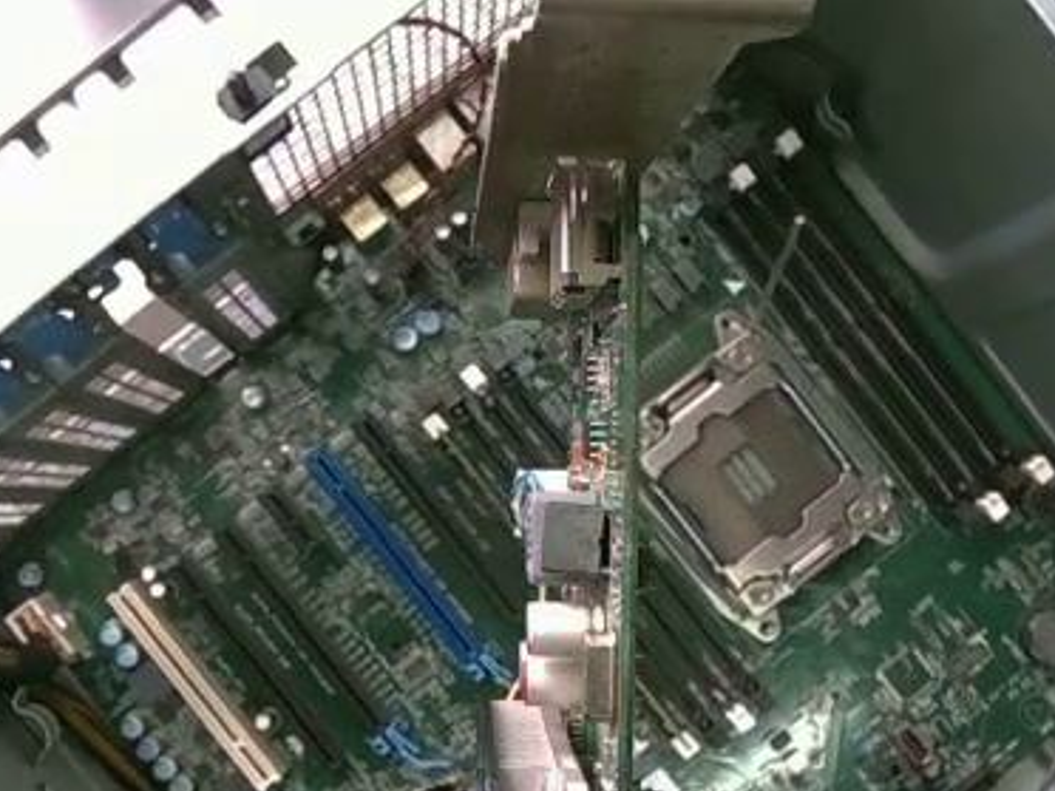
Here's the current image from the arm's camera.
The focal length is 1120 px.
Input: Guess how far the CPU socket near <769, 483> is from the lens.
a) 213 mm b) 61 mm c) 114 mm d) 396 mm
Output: d)
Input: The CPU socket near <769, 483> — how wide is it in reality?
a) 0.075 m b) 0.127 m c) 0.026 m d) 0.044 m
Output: a)
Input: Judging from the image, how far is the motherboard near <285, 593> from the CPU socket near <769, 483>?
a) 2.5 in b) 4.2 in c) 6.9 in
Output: c)
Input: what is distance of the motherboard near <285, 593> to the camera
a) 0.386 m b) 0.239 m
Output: a)
